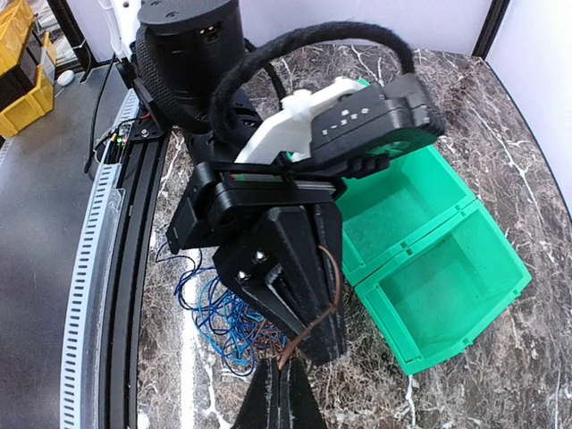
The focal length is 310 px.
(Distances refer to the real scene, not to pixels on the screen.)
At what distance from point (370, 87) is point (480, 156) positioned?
1.526ft

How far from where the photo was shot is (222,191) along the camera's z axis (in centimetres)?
13.1

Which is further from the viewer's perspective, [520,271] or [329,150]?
[520,271]

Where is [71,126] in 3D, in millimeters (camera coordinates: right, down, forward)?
(-432, -187, 526)

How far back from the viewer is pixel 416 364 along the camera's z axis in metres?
0.272

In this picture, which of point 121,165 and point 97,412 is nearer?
point 97,412

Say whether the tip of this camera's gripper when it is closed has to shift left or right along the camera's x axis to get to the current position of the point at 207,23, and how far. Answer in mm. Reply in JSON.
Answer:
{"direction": "left", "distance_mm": 35}

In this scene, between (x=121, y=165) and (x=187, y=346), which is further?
(x=121, y=165)

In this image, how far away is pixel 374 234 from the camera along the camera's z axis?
385mm

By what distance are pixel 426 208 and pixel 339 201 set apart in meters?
0.127

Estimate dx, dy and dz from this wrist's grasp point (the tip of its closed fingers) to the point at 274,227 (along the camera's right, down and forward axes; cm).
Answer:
(-0.2, -4.6, 4.5)

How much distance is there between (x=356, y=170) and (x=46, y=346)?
46.7 cm

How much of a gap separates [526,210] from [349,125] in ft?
1.554

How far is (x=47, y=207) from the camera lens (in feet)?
1.431

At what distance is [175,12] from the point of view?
5.02 inches

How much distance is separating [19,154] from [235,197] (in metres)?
0.688

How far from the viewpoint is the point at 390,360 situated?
31.5cm

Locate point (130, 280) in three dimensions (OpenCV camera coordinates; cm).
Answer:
(-19.9, 8.7, 37.5)

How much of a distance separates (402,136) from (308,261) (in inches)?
2.76

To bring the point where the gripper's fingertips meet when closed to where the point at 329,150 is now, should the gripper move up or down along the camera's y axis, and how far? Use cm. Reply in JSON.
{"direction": "up", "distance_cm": 7.8}

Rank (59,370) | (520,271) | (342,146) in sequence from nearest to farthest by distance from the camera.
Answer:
(342,146) < (520,271) < (59,370)

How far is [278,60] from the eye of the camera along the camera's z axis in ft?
1.877

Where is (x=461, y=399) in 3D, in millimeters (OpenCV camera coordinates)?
(225, 224, 282)

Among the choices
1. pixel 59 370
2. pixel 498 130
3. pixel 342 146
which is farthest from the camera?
pixel 498 130

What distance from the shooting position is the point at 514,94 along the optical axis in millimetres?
523

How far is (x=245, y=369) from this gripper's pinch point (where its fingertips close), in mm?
262

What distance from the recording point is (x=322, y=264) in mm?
150
